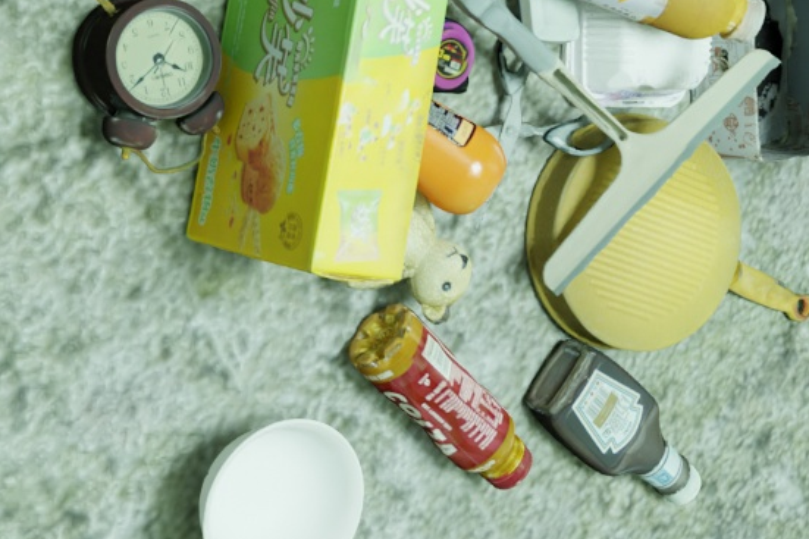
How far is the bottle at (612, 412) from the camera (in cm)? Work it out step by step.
Edges: (543, 362), (696, 495)
True span ~ 16.9 cm
Apparent span = sqrt((696 - 543)**2 + (495 - 362)**2) = 203 px
Focal length ~ 1350 px
Depth = focal length * true span / apparent span = 1350 * 16.9 / 203 = 112.4 cm
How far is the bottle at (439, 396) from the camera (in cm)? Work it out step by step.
Edges: (363, 318), (523, 479)
True span ~ 16.9 cm
Apparent span = sqrt((523 - 363)**2 + (479 - 318)**2) = 227 px
Depth = focal length * true span / apparent span = 1350 * 16.9 / 227 = 100.5 cm
